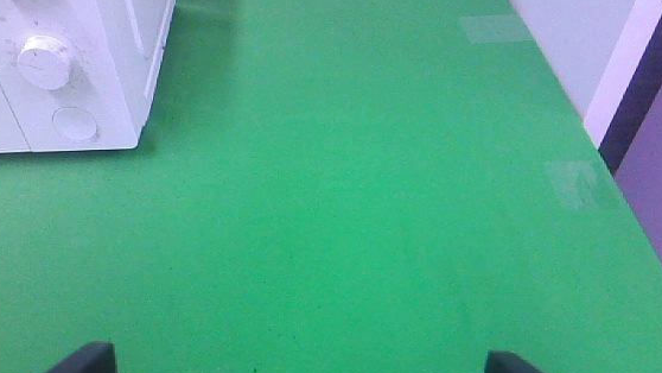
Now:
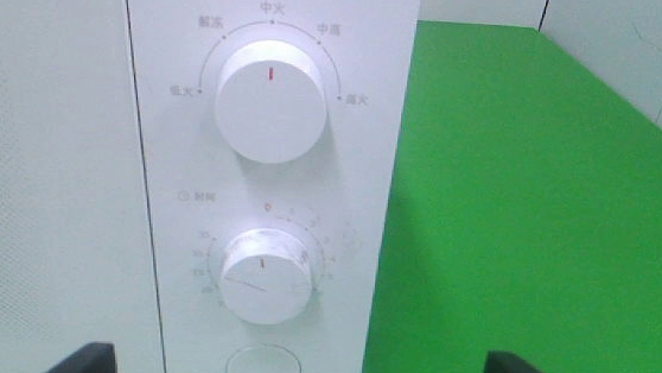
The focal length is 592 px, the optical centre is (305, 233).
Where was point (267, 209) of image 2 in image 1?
[36, 24]
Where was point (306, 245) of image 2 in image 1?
[65, 43]
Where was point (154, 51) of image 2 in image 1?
out of view
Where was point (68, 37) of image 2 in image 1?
out of view
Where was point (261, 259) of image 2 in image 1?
[33, 51]
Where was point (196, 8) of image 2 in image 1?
out of view
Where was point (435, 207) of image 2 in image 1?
[256, 25]
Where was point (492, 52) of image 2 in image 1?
out of view
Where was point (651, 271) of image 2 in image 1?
[394, 62]
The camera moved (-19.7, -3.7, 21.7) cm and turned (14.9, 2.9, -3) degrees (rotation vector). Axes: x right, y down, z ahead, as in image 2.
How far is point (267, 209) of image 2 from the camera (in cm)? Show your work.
In image 1: (36, 24)
Lens distortion: small
With the camera's turn undone = (36, 24) rotated by (-14.9, -2.9, 3) degrees = (23, 169)
Parallax in x = 23 - 267 = -244 px
Pixels from centre = 23 - 305 = -282 px
Depth = (focal length · move right - pixels from centre · move ahead) / parallax = (592 · (-19.7) - (-282) · 21.7) / (-244) = (-11662.4 - (-6119.4)) / (-244) = -5543 / (-244) = 22.7 cm
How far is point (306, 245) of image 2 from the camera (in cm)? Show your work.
In image 1: (65, 43)
Lens distortion: small
With the camera's turn undone = (65, 43) rotated by (-14.9, -2.9, 3) degrees = (48, 188)
Parallax in x = 48 - 306 = -258 px
Pixels from centre = 48 - 305 = -257 px
Depth = (focal length · move right - pixels from centre · move ahead) / parallax = (592 · (-19.7) - (-257) · 21.7) / (-258) = (-11662.4 - (-5576.9)) / (-258) = -6085.5 / (-258) = 23.6 cm
